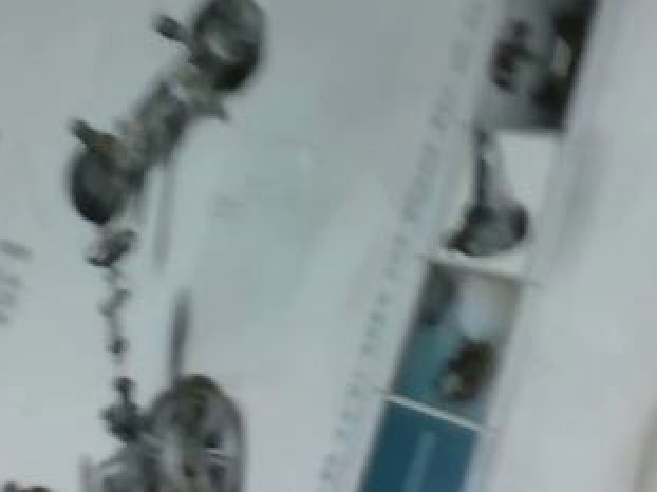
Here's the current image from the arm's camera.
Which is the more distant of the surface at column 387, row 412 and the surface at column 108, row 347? surface at column 108, row 347
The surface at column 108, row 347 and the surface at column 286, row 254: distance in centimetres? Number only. 4.9
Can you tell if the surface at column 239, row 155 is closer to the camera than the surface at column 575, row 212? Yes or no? no
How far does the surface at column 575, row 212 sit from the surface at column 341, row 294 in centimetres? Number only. 4.8
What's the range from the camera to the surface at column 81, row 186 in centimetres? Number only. 29.5
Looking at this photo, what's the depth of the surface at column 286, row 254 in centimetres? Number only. 25.8
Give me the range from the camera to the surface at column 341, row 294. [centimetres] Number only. 24.7
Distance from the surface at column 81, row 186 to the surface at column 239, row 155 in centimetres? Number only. 4.6
